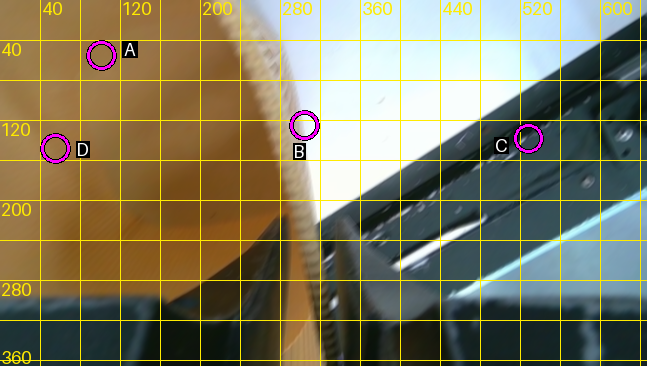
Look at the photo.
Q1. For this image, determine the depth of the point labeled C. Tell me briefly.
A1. 0.394 m.

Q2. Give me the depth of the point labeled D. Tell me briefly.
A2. The depth is 0.324 m.

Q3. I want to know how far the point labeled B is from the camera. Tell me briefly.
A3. It's roughly 0.386 m from the lens.

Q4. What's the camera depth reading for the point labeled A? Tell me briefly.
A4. Depth: 0.329 m.

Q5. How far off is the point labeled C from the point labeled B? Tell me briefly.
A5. Estimated: 0.219 m.

